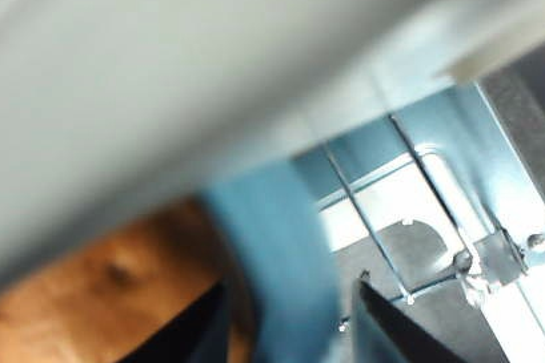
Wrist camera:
**Question:** Sideways adjustment for the smooth orange-brown oval potato seen at (65,322)? No need to be exact.
**Answer:** 2 inches to the left

